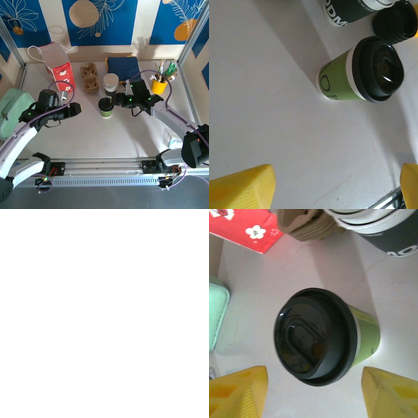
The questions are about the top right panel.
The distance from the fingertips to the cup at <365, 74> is 150 mm.
